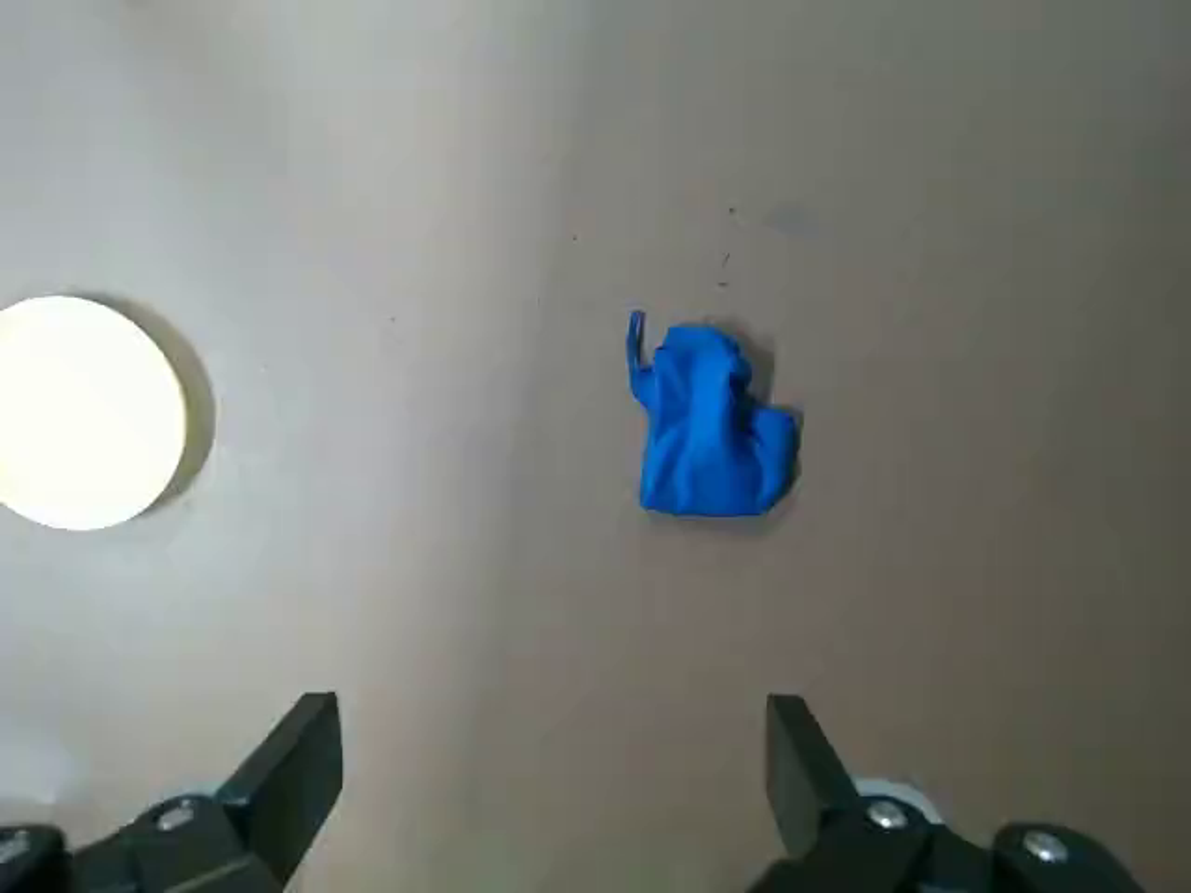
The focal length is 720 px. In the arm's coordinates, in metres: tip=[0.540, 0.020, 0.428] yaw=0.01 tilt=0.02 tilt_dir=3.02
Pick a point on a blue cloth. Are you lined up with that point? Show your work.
Blue cloth: pixel (721, 451)
Going straight down, the gripper lands at: (601, 458)
Gap right in the picture ≈ 0.091 m
Gap up in the picture ≈ 0.009 m
Picture right, in the arm's axes = (cos(yaw), sin(yaw)) = (cos(0.01), sin(0.01)) = (1.000, 0.010)
Picture up, in the arm's axes = (-sin(yaw), cos(yaw)) = (-0.010, 1.000)
Move = gap right * picture right + gap up * picture up = 0.091 * (1.000, 0.010) + 0.009 * (-0.010, 1.000) = (0.091, 0.010) m
Target = tip + move = (0.540, 0.020) + (0.091, 0.010) = (0.631, 0.030) m
Length of the move = sqrt(0.091^2 + 0.010^2) = 0.092 m
Lined up (within 0.02 m)? 0.092 >= 0.02, so no
